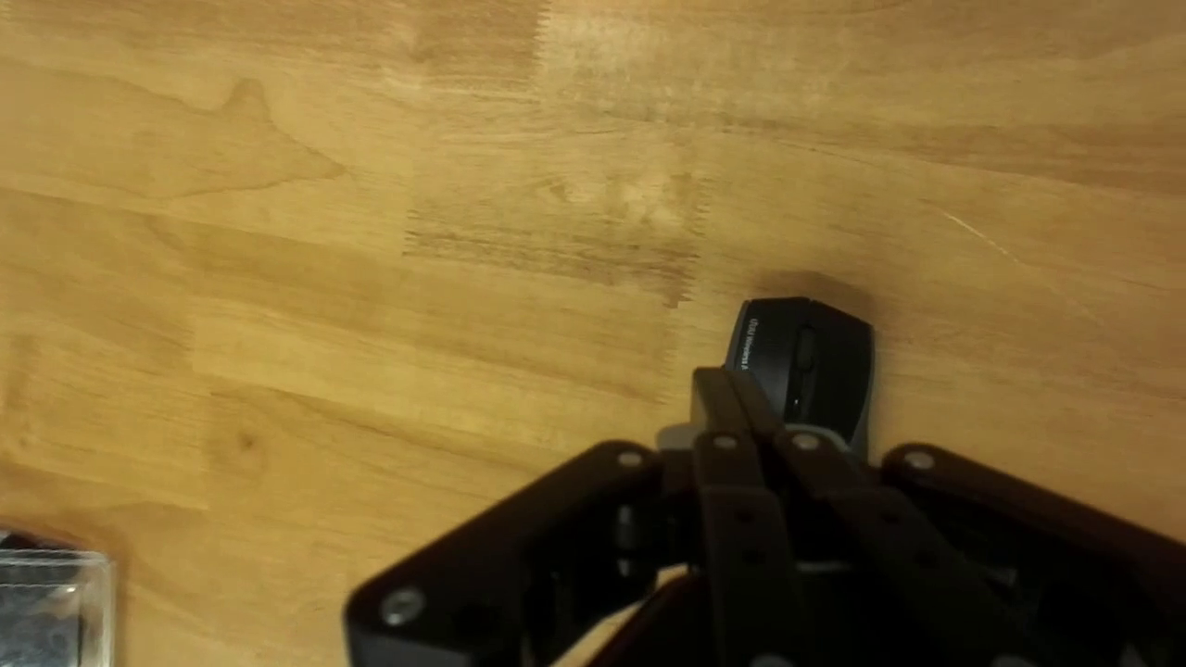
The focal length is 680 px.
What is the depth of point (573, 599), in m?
0.115
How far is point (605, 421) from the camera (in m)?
0.320
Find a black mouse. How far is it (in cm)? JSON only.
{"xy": [801, 344], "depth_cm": 26.7}
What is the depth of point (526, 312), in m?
0.317
